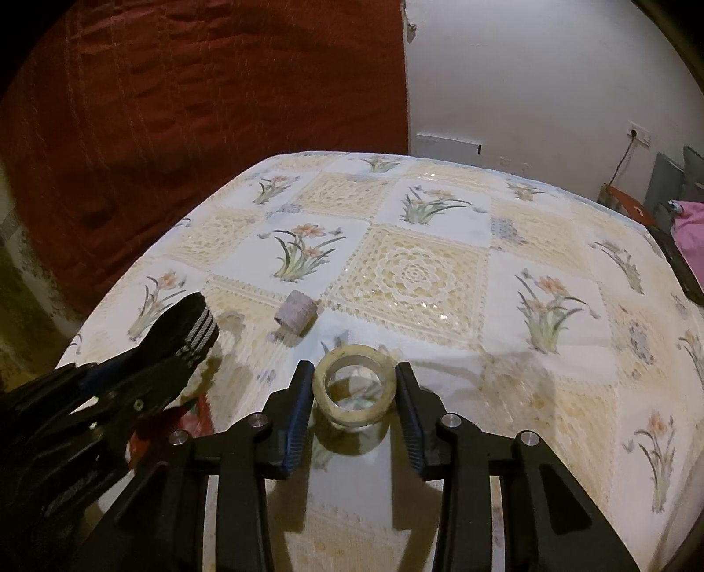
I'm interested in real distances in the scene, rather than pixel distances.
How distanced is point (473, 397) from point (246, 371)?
0.128 meters

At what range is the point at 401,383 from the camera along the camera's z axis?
0.105 m

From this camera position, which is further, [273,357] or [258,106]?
[258,106]

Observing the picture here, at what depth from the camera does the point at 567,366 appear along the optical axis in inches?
4.88

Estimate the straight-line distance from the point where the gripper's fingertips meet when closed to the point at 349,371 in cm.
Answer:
1.5

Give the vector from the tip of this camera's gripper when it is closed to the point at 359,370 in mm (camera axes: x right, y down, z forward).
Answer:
(3, 2, 14)

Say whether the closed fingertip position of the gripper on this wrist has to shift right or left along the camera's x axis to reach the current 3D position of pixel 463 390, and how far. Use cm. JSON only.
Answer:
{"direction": "right", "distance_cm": 5.7}

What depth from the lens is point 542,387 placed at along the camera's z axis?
0.120 m

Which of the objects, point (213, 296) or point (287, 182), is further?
point (287, 182)

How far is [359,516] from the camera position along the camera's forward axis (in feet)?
0.302

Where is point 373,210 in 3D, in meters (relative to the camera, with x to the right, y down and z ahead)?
(0.020, -0.084, 0.248)

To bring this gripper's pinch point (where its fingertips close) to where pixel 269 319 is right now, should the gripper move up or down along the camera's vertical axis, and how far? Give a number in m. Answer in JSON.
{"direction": "up", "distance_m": 0.023}

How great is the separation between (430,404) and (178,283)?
0.227 m

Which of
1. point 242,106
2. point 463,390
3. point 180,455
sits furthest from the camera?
point 242,106

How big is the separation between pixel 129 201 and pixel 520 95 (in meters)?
1.679

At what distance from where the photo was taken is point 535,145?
3.476 ft

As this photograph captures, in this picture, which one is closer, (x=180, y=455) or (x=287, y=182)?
(x=180, y=455)

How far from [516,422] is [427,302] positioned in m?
0.092

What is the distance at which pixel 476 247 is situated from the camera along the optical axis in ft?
0.657

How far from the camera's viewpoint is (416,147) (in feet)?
4.823

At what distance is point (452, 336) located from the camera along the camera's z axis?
0.150 meters

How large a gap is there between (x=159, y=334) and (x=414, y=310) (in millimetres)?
150

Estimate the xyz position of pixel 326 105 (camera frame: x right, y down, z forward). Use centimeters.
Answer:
(-8.9, -64.8, 73.8)

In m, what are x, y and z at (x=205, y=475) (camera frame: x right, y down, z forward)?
(-0.047, 0.056, 0.063)

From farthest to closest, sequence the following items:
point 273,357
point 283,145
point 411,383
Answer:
point 283,145, point 273,357, point 411,383

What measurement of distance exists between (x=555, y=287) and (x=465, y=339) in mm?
95

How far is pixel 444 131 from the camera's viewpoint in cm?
132.4
